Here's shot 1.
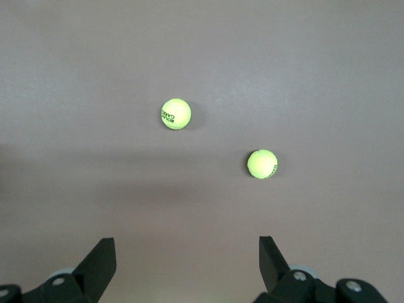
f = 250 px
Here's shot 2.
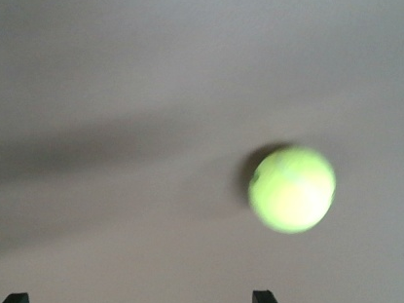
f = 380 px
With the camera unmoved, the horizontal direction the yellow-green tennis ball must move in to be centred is left.
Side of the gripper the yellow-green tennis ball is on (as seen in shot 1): right
